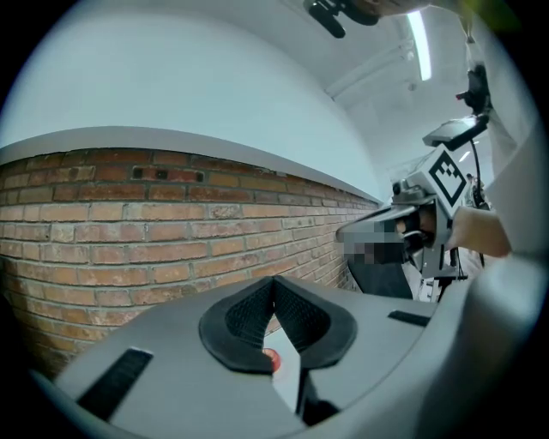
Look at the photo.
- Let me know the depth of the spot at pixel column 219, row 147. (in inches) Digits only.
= 12.6
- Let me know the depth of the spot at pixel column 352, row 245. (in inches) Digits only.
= 5.8
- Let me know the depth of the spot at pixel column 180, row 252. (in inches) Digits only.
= 12.1
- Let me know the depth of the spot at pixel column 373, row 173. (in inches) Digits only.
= 64.6
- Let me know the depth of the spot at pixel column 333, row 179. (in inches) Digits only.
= 26.8
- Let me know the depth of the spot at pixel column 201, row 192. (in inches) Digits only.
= 14.5
